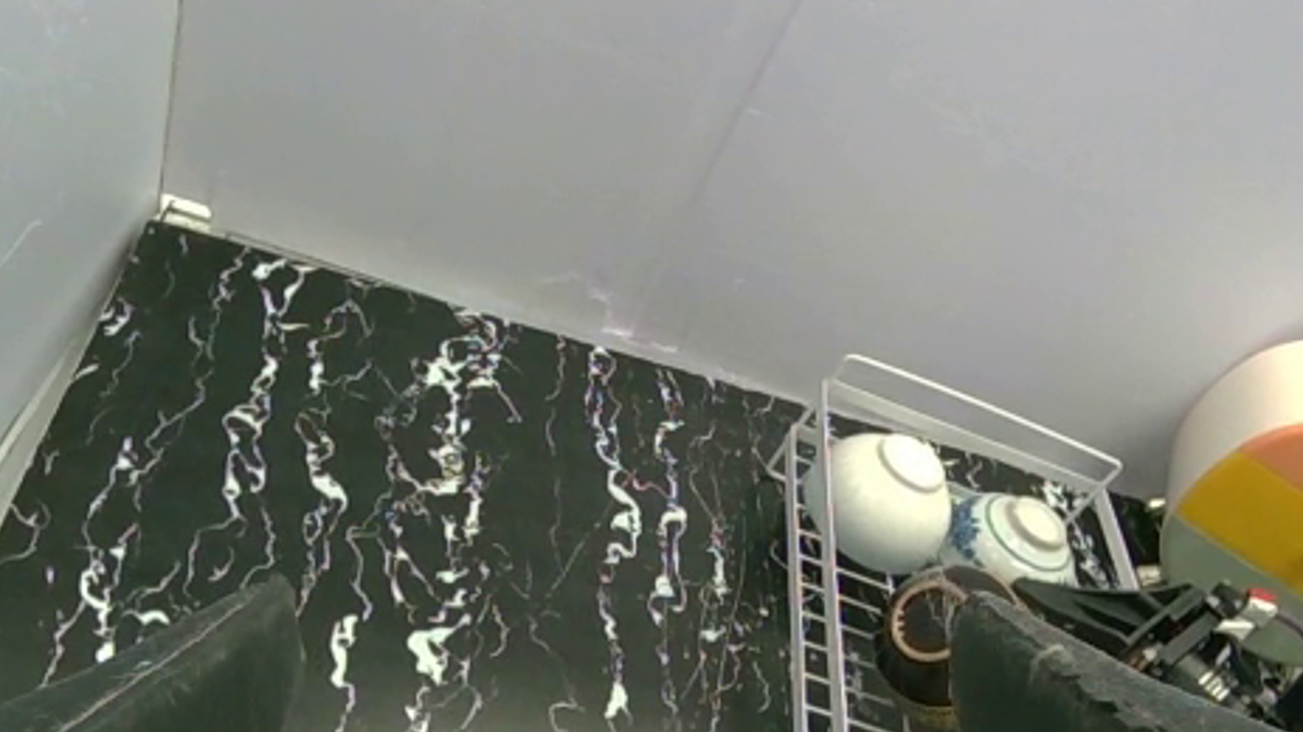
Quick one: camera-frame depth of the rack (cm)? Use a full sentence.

The distance from the camera to the rack is 105.9 centimeters.

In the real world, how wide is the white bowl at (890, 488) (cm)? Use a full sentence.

Side to side, the width of the white bowl at (890, 488) is about 10.6 centimeters.

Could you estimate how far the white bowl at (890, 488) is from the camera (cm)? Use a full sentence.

The depth at the white bowl at (890, 488) is 80.3 centimeters.

